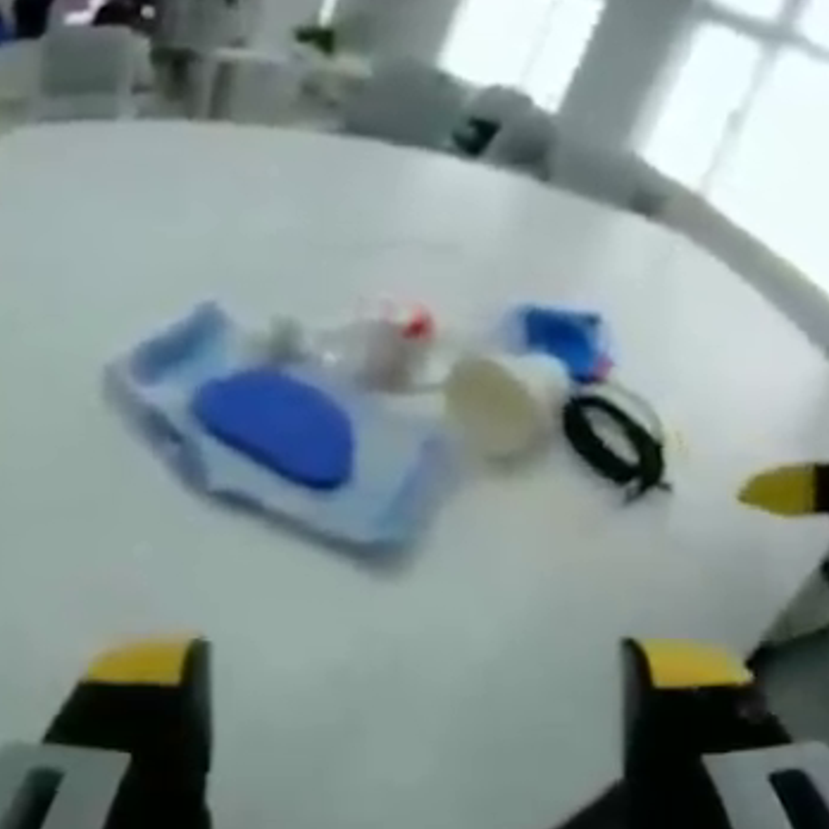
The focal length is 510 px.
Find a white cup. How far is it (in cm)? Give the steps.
Location: (501, 399)
Edge pixels: (507, 356), (511, 459)
Size in the image = √((511 − 507)² + (459 − 356)²) = 103 px
Physical size ≈ 7.0 cm
Depth = focal length × physical size / size in the image = 510 × 7.0 / 103 = 34.7 cm
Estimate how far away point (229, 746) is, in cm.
17.0
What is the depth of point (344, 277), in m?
0.482
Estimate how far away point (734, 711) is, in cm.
6.5
